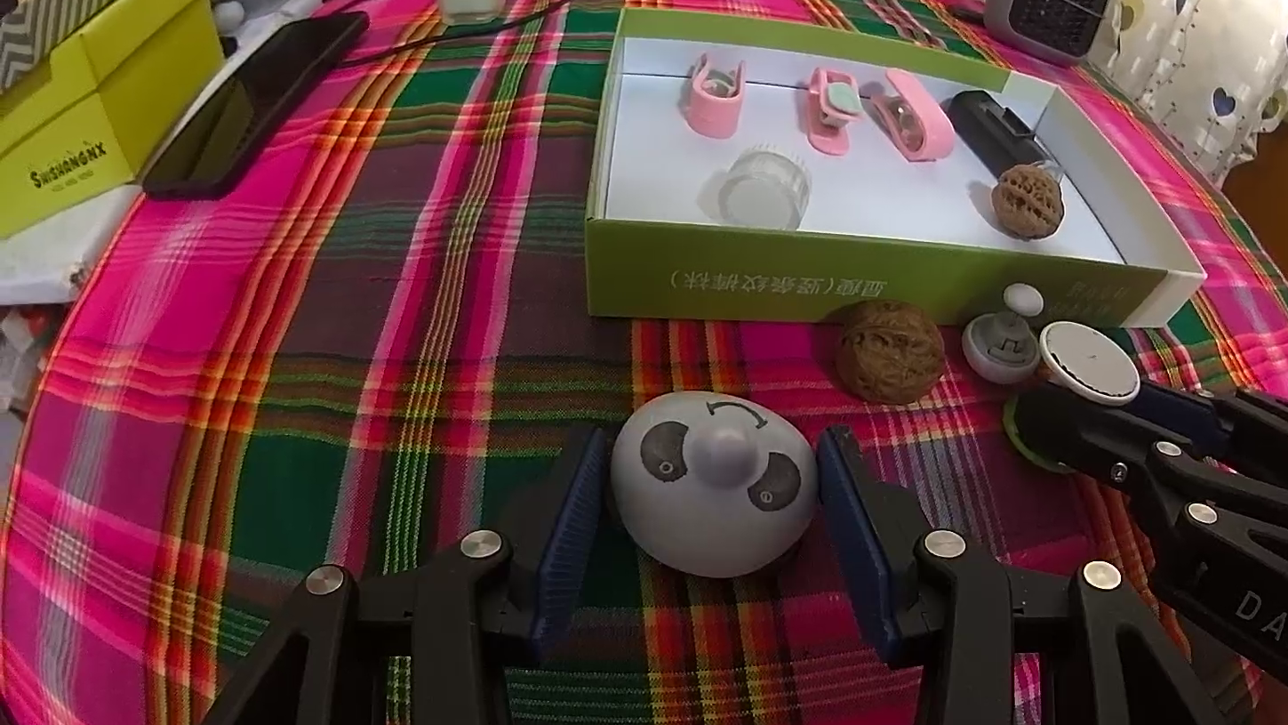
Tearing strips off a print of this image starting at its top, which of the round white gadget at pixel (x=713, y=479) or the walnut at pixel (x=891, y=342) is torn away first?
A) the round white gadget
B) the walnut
B
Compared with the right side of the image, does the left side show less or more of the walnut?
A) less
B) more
A
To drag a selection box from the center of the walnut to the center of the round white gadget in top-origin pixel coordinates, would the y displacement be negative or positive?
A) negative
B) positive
B
